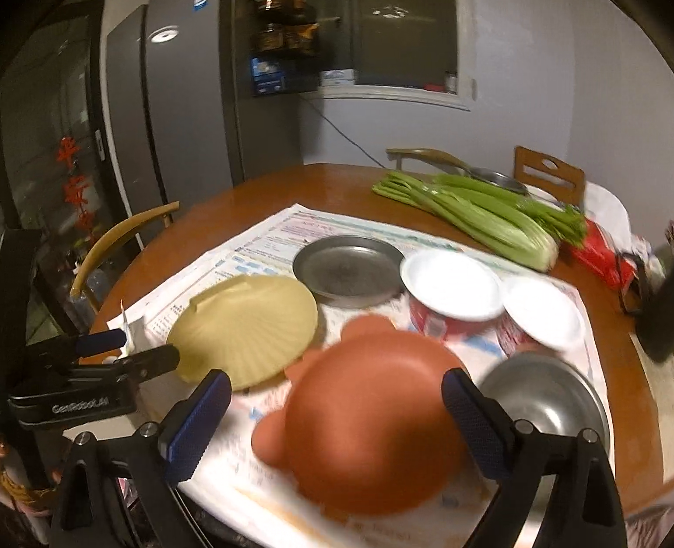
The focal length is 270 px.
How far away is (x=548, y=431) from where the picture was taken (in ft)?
0.494

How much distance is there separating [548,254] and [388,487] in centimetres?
38.4

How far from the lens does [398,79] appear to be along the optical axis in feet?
3.692

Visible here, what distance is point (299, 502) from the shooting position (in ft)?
0.432

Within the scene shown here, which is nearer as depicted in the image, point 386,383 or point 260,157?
point 386,383

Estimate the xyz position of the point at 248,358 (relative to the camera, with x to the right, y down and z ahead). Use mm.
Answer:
(-81, 76, 227)

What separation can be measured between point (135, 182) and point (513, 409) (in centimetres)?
172.4

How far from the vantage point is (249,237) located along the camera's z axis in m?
0.421

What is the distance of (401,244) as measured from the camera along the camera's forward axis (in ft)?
1.299

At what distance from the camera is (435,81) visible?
3.510 feet

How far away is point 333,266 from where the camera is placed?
352mm

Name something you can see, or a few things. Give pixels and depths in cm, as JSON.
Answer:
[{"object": "steel bowl", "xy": [546, 396], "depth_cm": 16.7}, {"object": "orange plate", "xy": [372, 423], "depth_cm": 18.0}, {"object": "fridge", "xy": [174, 97], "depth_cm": 77.9}, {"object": "flat steel dish", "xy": [349, 270], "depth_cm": 34.4}]

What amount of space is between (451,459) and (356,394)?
92 millimetres

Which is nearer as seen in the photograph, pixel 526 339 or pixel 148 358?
pixel 148 358

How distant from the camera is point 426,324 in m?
0.239

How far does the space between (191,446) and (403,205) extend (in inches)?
21.16

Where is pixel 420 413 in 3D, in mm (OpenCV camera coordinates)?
(65, 107, 180)

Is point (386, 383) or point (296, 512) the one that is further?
point (386, 383)
